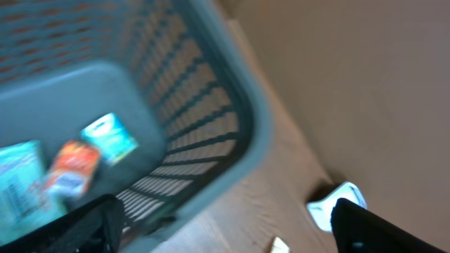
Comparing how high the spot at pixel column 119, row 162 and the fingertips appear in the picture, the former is higher.
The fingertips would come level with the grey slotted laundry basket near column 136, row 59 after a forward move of 33.0 cm.
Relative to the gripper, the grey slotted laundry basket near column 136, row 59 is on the left.
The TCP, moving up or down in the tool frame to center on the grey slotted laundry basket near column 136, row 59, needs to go 0.5 cm up.
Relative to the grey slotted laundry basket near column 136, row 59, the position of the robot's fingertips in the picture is lower.
